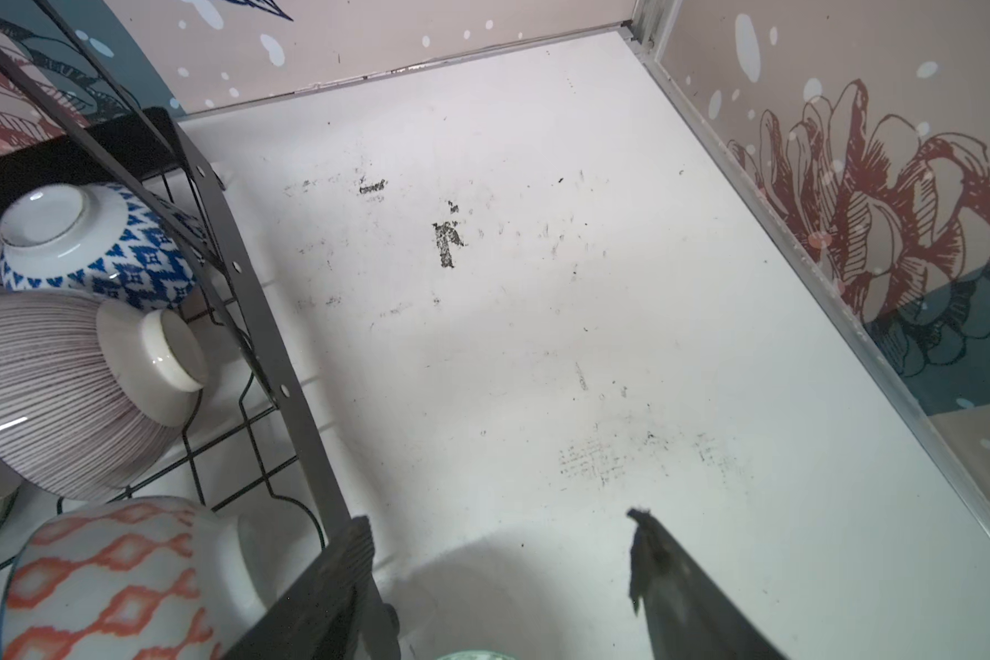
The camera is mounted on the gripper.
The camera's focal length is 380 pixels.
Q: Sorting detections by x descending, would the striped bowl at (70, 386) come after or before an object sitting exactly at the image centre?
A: After
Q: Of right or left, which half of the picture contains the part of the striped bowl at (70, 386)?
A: Left
